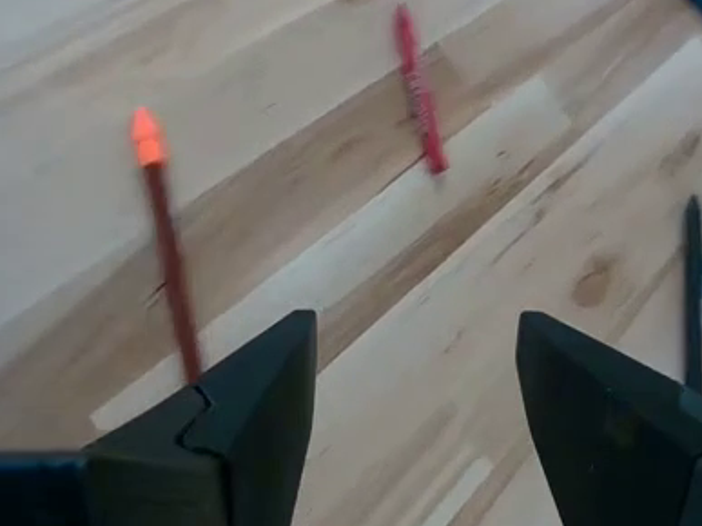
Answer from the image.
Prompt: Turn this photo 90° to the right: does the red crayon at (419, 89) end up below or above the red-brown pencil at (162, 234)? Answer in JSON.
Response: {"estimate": "below"}

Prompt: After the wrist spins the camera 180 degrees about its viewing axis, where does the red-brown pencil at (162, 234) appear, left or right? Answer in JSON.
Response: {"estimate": "right"}

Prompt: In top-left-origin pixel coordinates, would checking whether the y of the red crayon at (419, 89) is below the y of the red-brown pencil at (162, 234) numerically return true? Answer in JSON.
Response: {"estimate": "yes"}

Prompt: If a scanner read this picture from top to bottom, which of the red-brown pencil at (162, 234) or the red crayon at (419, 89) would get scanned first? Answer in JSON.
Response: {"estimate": "the red crayon"}

